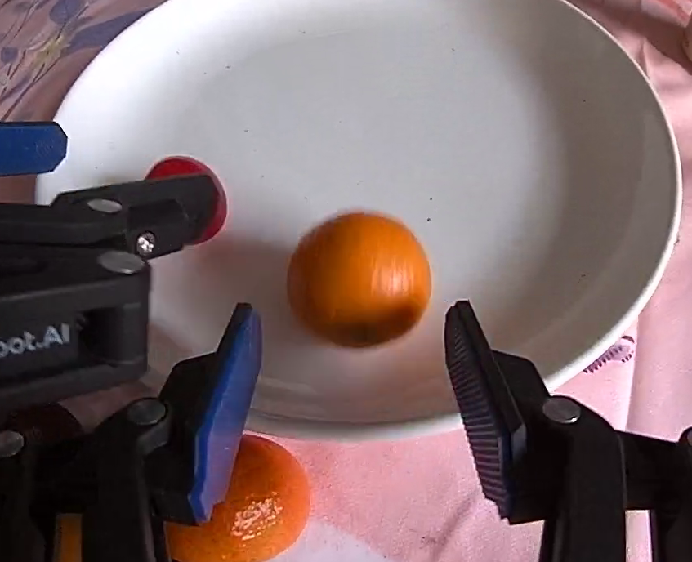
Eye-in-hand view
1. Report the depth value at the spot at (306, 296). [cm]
13.0
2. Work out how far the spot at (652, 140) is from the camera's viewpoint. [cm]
16.4
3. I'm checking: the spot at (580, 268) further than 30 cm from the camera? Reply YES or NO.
NO
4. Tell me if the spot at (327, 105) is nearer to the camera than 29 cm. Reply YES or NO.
YES
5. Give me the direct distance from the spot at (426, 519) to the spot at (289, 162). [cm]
14.3
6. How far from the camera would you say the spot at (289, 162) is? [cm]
20.1
